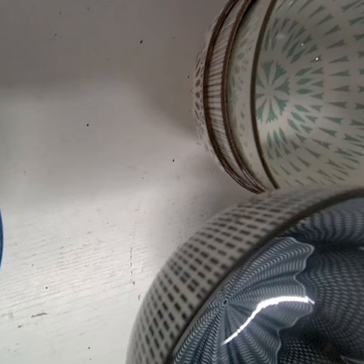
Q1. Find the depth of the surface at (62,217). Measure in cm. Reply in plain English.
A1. In this image, the depth of the surface at (62,217) is roughly 22.0 cm.

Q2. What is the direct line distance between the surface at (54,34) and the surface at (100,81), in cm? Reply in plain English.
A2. The distance separating the surface at (54,34) and the surface at (100,81) is roughly 3.4 cm.

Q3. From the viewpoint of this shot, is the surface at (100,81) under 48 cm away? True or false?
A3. True

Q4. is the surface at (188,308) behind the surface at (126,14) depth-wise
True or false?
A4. False

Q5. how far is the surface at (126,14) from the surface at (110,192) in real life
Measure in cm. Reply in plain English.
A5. The vector from the surface at (110,192) to the surface at (126,14) has a length of 10.0 cm.

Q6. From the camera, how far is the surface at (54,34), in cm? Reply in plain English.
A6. The z-distance from the camera to the surface at (54,34) is 20.3 cm.

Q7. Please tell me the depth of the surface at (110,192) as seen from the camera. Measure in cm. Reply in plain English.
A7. Looking through the camera, the surface at (110,192) is about 23.3 cm away.

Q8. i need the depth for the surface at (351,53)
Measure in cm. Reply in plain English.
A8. The distance from the camera to the surface at (351,53) comes out to 21.7 cm.

